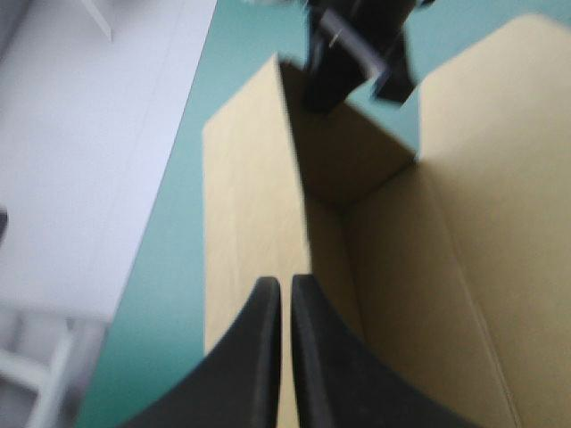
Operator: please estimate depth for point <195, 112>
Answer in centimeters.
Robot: 73.4 centimetres.
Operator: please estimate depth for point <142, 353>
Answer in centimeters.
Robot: 55.7 centimetres.
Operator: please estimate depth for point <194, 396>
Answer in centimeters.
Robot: 6.6 centimetres.
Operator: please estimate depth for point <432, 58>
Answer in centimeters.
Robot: 47.2 centimetres.
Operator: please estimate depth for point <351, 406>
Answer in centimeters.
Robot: 6.2 centimetres.
